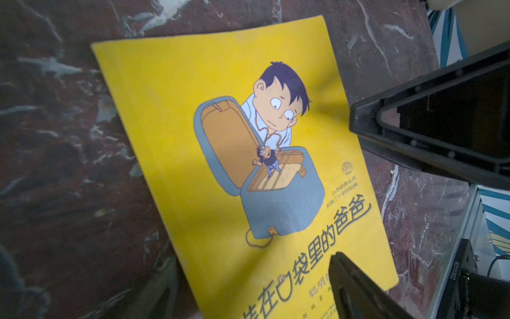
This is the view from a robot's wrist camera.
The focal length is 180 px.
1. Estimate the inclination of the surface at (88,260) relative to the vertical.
90°
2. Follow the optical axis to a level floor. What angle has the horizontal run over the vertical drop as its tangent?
31°
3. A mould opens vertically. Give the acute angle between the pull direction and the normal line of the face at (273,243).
8°
